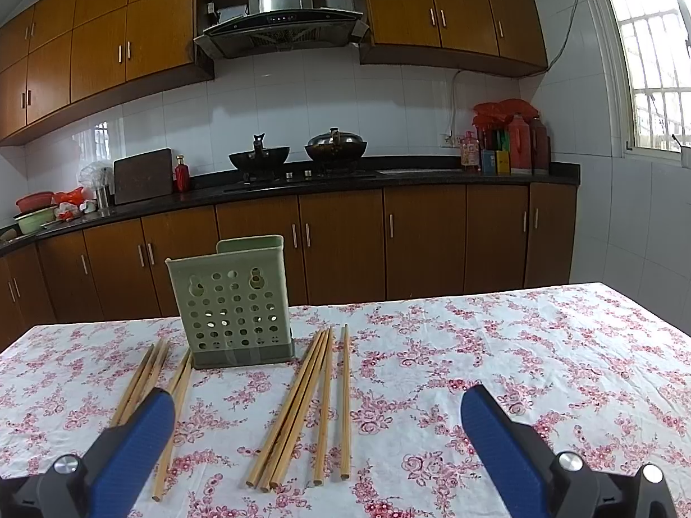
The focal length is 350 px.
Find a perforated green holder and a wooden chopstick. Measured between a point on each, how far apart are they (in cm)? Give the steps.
Perforated green holder: pixel (232, 292), depth ~ 37.7 cm
Wooden chopstick: pixel (263, 454), depth ~ 26.8 cm
Offset in the image plane ~ 14.7 cm
Depth offset = 37.7 - 26.8 = 10.9 cm
Distance = sqrt(offset in the image plane**2 + depth offset**2) = sqrt(14.7**2 + 10.9**2) = 18.3 cm
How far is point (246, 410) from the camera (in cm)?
33.2
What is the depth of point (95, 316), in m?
1.643
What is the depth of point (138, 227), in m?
1.483
